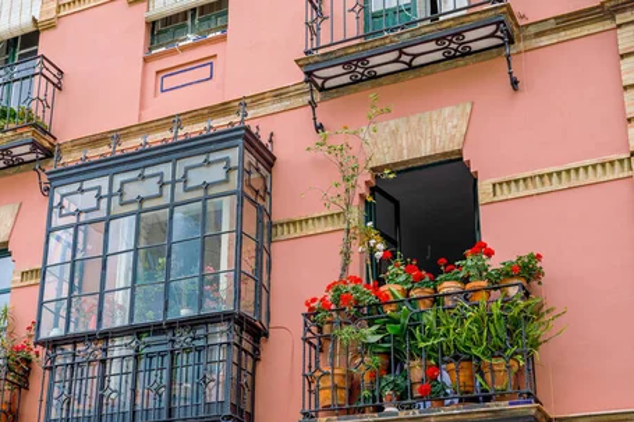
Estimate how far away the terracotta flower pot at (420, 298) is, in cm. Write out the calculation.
Opposite edges: (409, 292), (434, 292)
Physical span ≈ 20.5 cm
Span in pixels = 434 - 409 = 25 px
Focal length ≈ 1070 px
Distance from the camera = focal length × physical span / span in pixels = 1070 × 20.5 / 25 = 877.4 cm
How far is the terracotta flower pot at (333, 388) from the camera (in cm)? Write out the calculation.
Opposite edges: (333, 368), (333, 407)
Physical span ≈ 31.9 cm
Span in pixels = 407 - 368 = 39 px
Distance from the camera = focal length × physical span / span in pixels = 1070 × 31.9 / 39 = 875.2 cm
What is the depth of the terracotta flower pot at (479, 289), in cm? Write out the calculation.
Opposite edges: (466, 290), (489, 290)
Physical span ≈ 18.5 cm
Span in pixels = 489 - 466 = 23 px
Distance from the camera = focal length × physical span / span in pixels = 1070 × 18.5 / 23 = 860.7 cm
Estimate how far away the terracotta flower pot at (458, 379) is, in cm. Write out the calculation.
Opposite edges: (462, 360), (462, 394)
Physical span ≈ 26.6 cm
Span in pixels = 394 - 360 = 34 px
Distance from the camera = focal length × physical span / span in pixels = 1070 × 26.6 / 34 = 837.1 cm
